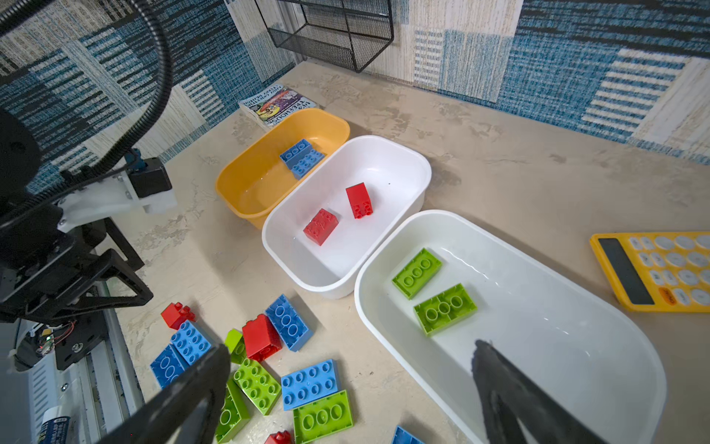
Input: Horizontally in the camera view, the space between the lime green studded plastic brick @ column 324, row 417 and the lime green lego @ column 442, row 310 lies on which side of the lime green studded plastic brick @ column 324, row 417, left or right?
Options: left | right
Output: right
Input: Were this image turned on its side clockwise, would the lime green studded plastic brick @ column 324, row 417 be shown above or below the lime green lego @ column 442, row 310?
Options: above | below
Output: above
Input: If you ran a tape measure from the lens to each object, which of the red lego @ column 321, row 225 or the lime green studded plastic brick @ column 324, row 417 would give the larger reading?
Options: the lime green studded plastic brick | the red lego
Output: the red lego
